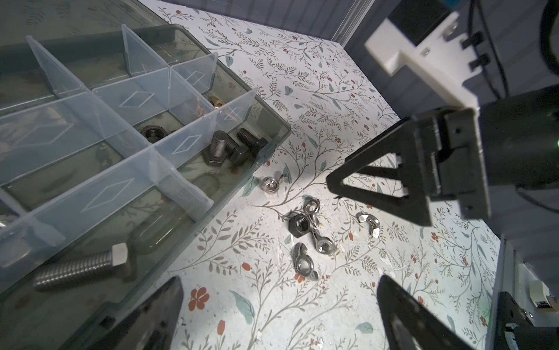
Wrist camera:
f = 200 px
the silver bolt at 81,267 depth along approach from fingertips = 2.8 cm
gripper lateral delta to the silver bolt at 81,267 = 13.2 cm to the left
